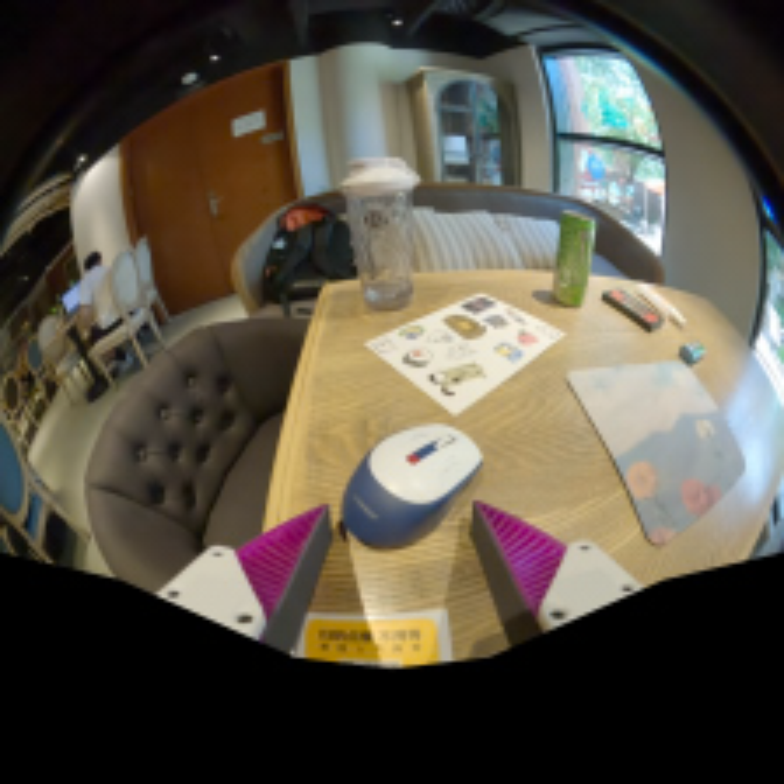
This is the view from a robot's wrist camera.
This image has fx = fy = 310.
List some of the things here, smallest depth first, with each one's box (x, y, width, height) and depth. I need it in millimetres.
yellow sign card: [294, 612, 158, 56], 139 mm
blue and white mouse: [343, 424, 140, 126], 187 mm
clear plastic cup: [340, 158, 80, 154], 305 mm
green can: [553, 210, 42, 98], 343 mm
white sticker sheet: [364, 294, 200, 122], 344 mm
brown tufted armchair: [84, 318, 224, 274], 463 mm
black backpack: [262, 206, 95, 109], 1054 mm
striped cushion: [413, 206, 109, 67], 1065 mm
striped cushion: [494, 214, 66, 56], 1102 mm

